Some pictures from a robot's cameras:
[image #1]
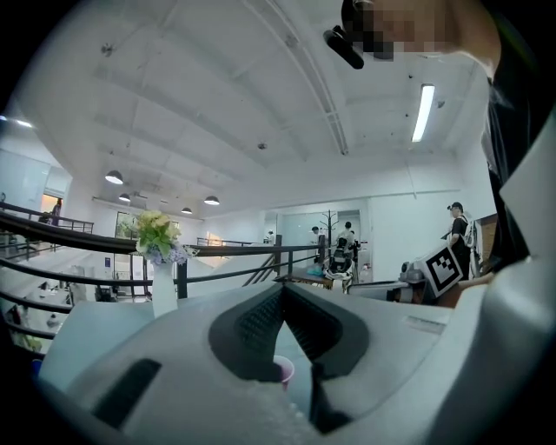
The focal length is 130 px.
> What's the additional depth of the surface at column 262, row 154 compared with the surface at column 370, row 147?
1.02 m
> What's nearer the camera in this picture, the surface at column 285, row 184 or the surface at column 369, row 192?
the surface at column 369, row 192
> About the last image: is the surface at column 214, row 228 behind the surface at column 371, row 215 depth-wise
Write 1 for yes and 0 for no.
1
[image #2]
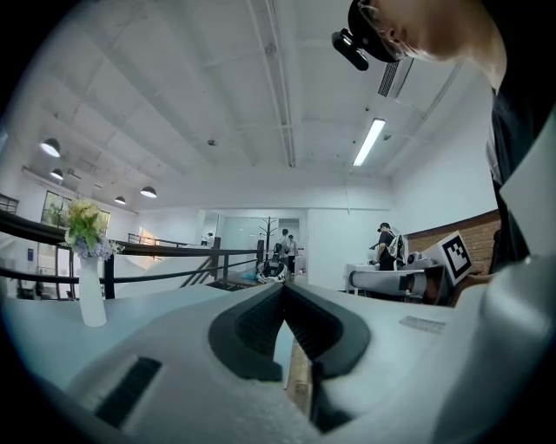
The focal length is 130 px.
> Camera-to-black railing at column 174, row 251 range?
0.89 m
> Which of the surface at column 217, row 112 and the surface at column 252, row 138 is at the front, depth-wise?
the surface at column 217, row 112
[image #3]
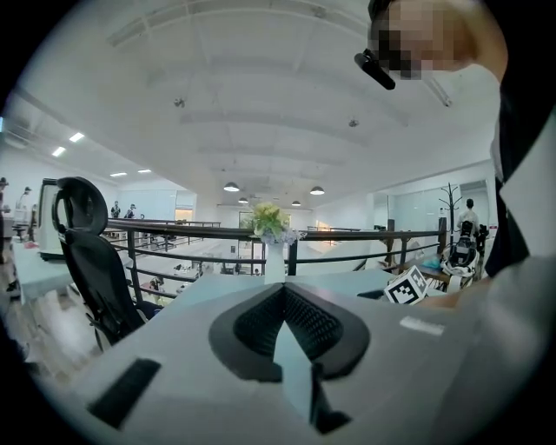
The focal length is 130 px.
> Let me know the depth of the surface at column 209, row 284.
0.56 m
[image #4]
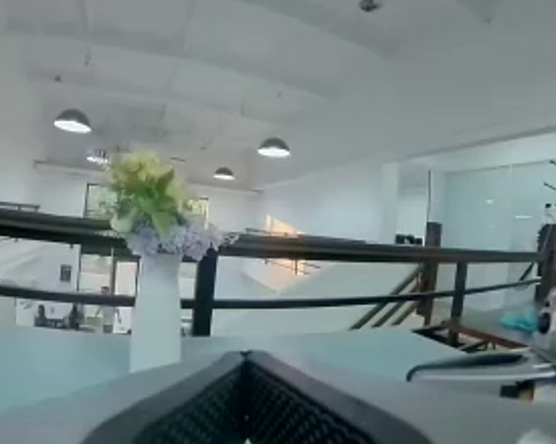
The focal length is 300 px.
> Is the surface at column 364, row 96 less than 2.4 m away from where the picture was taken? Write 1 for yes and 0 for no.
0
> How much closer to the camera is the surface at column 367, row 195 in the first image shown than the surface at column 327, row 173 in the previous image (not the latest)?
2.90 m
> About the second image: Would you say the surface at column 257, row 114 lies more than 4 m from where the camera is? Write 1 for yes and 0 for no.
0
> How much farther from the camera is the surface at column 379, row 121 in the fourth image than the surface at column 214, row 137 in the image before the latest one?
0.93 m
